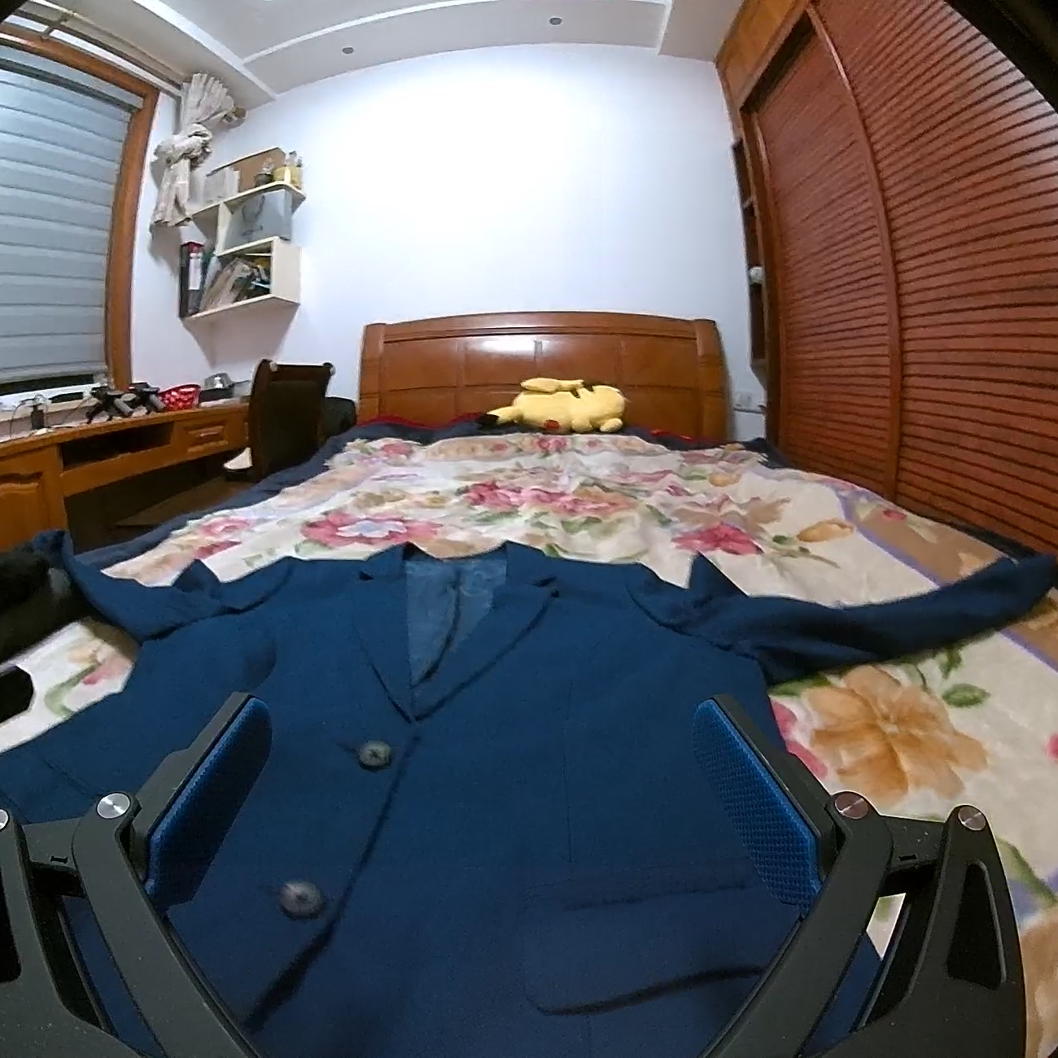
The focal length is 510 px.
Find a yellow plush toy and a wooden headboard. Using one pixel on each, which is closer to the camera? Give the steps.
Yellow plush toy: pixel (567, 405), depth ≈ 158.7 cm
Wooden headboard: pixel (539, 367), depth ≈ 175.4 cm
Compare the depths: 158.7 < 175.4
Answer: yellow plush toy
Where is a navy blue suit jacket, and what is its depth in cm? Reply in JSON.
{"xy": [486, 774], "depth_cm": 23.8}
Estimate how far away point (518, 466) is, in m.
1.30
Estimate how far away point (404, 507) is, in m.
0.88
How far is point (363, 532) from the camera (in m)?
0.72
